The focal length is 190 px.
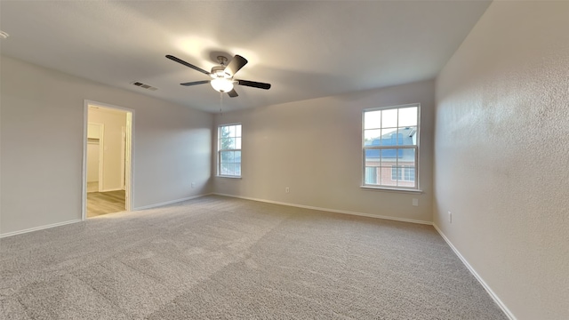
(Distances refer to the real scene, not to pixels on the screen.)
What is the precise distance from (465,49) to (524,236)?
1991mm

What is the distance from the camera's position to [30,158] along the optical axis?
9.21 ft

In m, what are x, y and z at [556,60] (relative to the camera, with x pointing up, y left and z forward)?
(0.57, -1.54, 1.08)

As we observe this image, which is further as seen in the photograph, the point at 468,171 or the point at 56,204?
the point at 56,204

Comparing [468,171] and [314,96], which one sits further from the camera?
[314,96]

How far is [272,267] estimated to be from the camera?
1976 mm

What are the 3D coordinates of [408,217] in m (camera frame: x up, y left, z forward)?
(-1.02, -2.21, 3.39)

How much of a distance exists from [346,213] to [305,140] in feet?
5.87

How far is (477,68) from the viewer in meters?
1.88

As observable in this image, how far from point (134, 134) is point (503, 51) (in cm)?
552

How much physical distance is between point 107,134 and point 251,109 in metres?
4.84

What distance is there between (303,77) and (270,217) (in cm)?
257

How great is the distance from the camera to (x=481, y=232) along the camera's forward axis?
5.83ft

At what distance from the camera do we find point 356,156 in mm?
3816

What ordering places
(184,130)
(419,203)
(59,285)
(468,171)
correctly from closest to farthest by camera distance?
(59,285)
(468,171)
(419,203)
(184,130)

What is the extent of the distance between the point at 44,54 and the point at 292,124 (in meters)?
3.95

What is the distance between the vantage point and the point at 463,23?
1.89 meters

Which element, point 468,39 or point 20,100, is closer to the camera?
point 468,39

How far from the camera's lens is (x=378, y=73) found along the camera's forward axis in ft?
9.75

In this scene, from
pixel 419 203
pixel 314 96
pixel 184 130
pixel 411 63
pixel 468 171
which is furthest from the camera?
pixel 184 130

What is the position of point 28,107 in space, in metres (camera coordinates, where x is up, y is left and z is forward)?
(0.77, 3.71, 2.76)

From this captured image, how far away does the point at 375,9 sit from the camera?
170 centimetres

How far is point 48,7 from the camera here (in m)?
1.71
